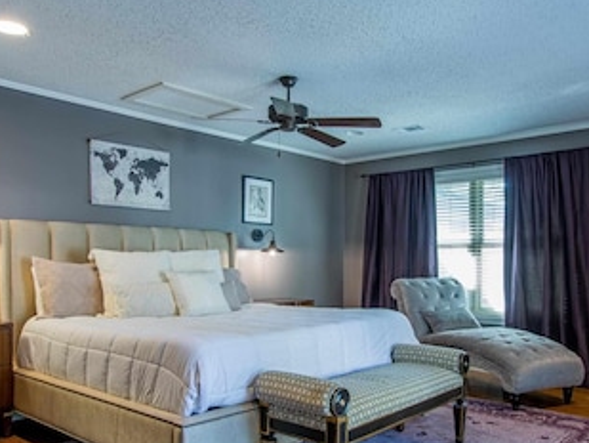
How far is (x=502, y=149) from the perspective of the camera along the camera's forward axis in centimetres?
575

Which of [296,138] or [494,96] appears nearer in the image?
[494,96]

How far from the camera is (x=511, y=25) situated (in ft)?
10.1

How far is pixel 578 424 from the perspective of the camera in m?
3.73

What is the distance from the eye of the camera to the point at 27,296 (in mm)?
4091

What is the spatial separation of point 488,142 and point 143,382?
4.52 meters

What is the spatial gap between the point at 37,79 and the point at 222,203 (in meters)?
2.06

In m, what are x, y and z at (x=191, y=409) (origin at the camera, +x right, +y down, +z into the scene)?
(-0.48, 0.88, 2.52)

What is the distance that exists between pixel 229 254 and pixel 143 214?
949 mm

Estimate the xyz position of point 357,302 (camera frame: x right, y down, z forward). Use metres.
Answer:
(0.83, 1.06, 6.97)

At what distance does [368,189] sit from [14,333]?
430 centimetres

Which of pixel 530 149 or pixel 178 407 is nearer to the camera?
pixel 178 407

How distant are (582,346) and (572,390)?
530 millimetres

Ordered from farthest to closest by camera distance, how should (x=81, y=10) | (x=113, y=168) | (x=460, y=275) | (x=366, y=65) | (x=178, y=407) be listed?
1. (x=460, y=275)
2. (x=113, y=168)
3. (x=366, y=65)
4. (x=81, y=10)
5. (x=178, y=407)

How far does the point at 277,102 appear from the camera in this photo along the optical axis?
3731mm

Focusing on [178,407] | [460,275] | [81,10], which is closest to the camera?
[178,407]

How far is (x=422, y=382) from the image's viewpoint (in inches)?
121

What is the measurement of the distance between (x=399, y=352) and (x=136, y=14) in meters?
2.58

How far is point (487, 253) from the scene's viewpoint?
586cm

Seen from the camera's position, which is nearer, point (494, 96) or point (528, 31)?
point (528, 31)

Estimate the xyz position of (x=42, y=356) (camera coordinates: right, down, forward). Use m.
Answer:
(-1.61, 0.88, 3.58)

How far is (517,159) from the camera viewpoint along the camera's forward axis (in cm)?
554

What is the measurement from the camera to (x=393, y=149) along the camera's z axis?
6452 millimetres
